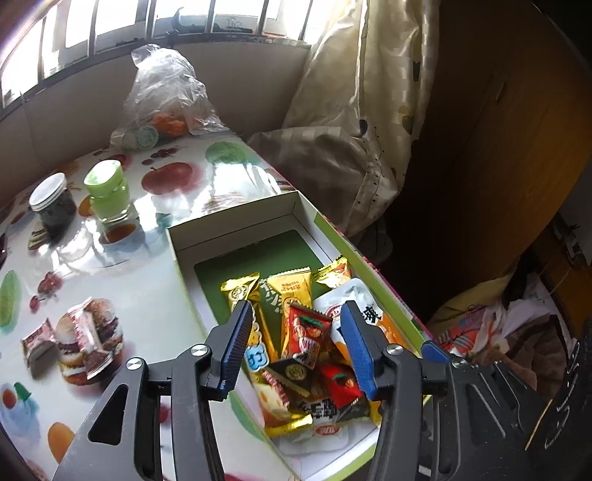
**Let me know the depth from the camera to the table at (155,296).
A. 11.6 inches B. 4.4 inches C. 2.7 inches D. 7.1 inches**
D

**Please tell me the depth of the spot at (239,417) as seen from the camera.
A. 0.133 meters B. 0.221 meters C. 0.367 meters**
A

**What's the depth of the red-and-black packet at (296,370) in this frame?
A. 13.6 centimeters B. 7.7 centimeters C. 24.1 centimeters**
A

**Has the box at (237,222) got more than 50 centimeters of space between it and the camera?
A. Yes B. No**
B

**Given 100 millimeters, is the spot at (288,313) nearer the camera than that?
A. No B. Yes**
A

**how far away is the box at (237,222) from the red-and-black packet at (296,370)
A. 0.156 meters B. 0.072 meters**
A

